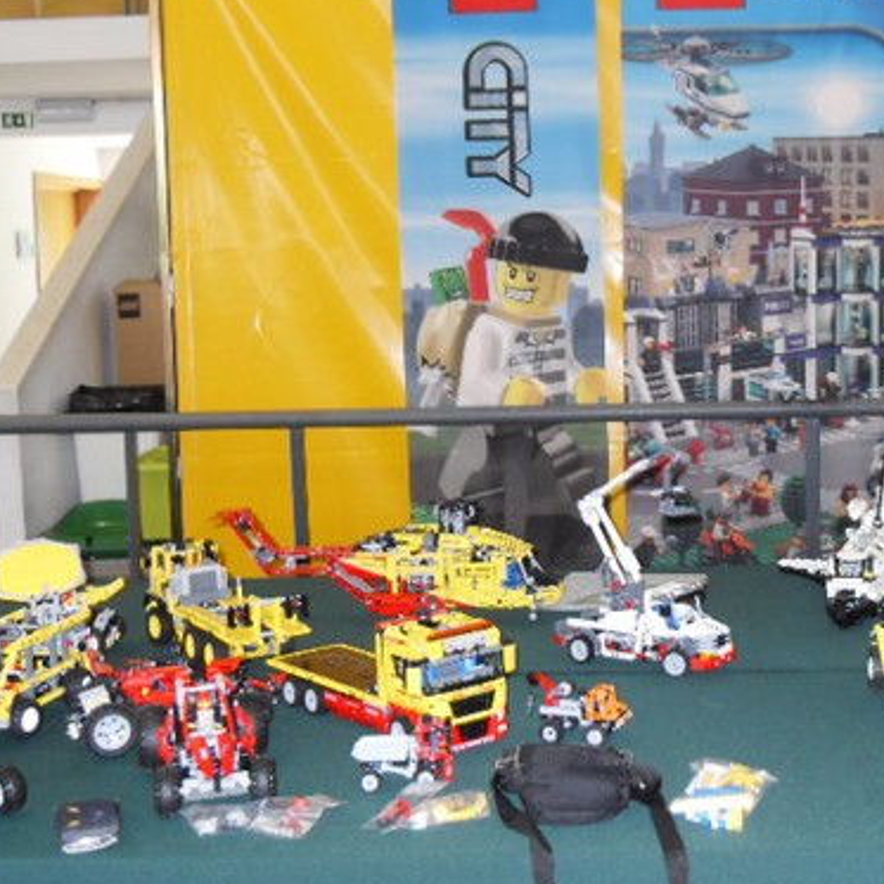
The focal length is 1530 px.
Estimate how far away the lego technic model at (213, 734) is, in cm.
199.2
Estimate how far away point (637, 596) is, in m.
2.412
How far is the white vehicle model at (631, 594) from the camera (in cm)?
246.3
